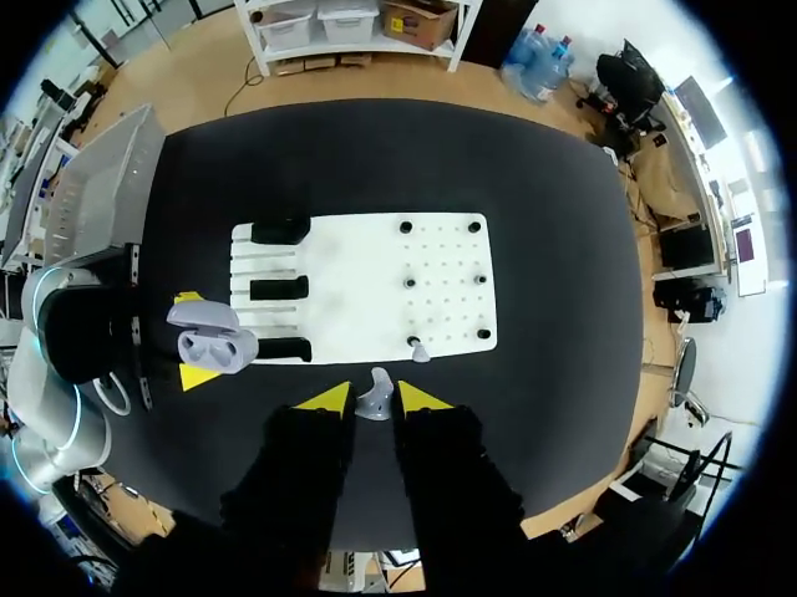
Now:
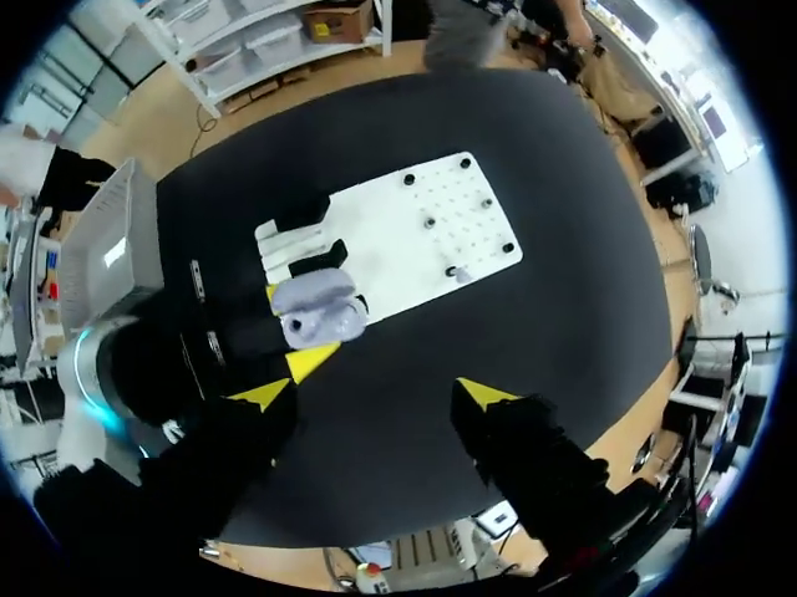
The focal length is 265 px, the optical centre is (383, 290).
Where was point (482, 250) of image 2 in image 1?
[455, 328]
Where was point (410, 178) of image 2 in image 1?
[407, 226]
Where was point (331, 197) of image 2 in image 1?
[314, 220]
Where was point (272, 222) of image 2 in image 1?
[250, 225]
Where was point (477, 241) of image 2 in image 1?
[453, 317]
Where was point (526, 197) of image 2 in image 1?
[525, 282]
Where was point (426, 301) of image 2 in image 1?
[377, 362]
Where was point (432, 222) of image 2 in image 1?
[413, 282]
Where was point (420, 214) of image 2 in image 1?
[403, 269]
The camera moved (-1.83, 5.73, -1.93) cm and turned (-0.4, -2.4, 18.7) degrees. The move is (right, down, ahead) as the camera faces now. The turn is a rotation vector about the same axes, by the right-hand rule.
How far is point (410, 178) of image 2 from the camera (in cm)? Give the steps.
In image 1: (407, 226)
Lens distortion: too large to triangulate
Depth by eye ≈ 29.0 cm
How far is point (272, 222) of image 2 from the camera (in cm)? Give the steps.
In image 1: (250, 225)
Lens distortion: too large to triangulate
Depth by eye ≈ 29.2 cm
